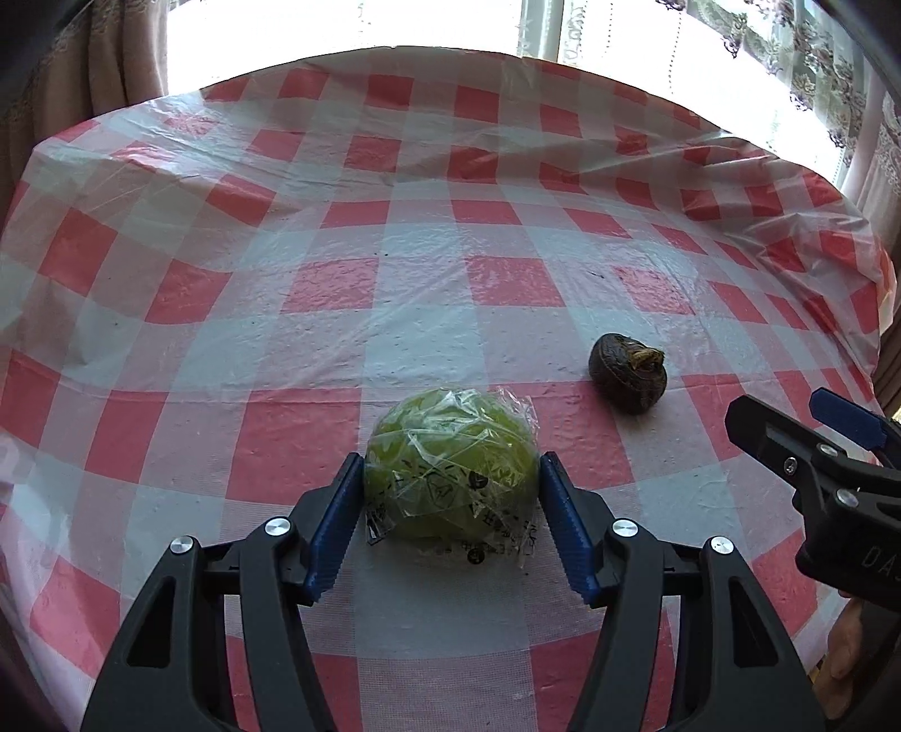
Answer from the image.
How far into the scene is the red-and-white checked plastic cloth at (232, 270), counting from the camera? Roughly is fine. About 22 cm
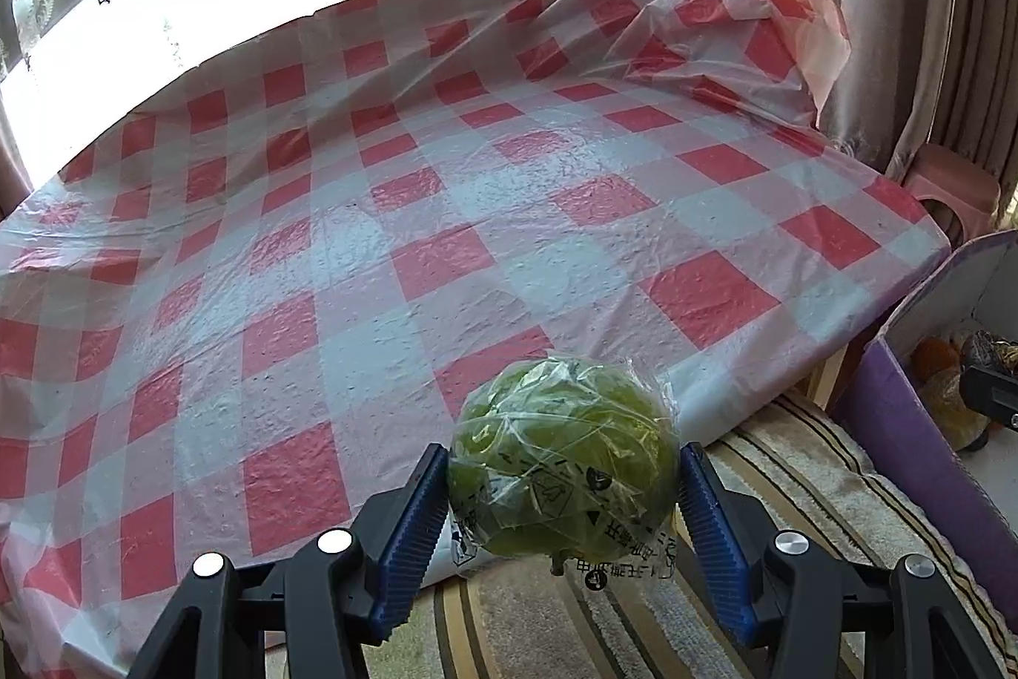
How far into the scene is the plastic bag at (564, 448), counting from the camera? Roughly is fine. About 9 cm
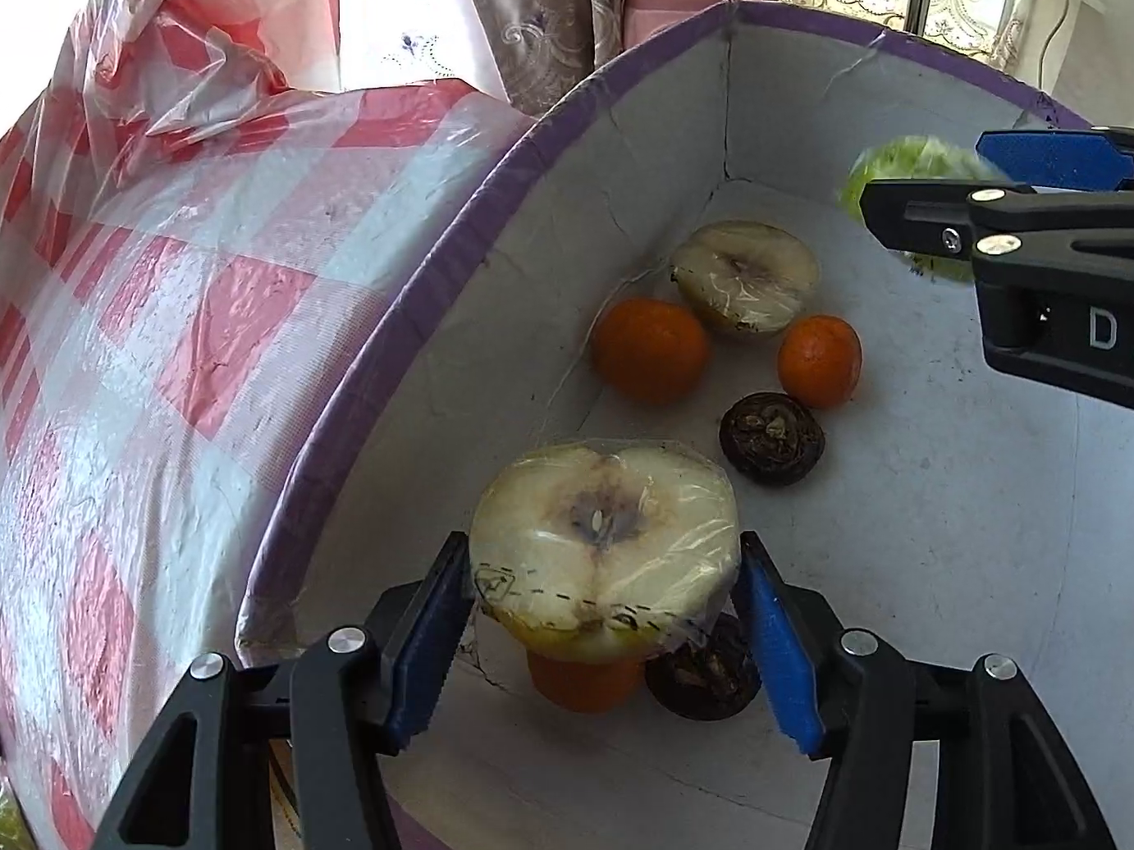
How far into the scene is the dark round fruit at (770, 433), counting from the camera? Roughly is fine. About 18 cm
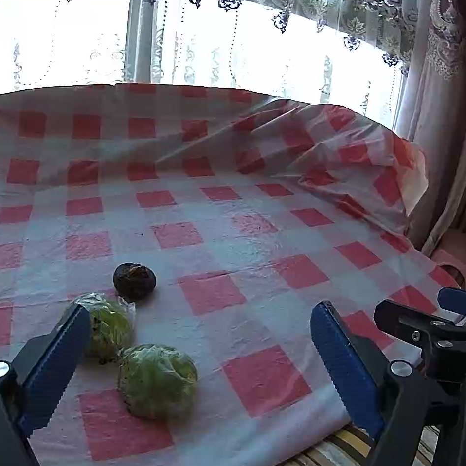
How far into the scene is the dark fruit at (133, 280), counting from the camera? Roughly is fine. About 28 cm
